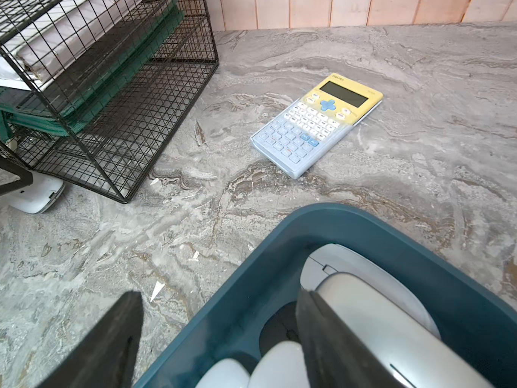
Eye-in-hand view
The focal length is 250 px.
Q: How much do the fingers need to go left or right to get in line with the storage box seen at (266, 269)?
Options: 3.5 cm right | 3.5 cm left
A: 3.5 cm right
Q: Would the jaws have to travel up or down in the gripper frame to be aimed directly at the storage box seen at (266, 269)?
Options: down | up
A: down
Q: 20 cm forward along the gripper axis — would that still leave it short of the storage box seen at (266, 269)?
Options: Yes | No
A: No
